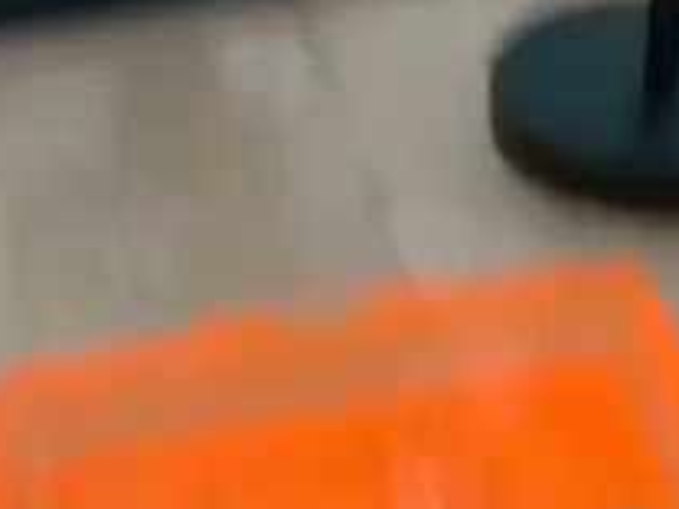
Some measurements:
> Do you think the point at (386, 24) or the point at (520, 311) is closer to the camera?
The point at (520, 311).
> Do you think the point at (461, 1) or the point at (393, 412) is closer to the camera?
The point at (393, 412).
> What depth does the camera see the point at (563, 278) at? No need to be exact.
Approximately 0.38m.
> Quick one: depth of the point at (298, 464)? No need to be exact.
Approximately 0.33m.
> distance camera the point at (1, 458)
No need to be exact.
Approximately 0.34m.
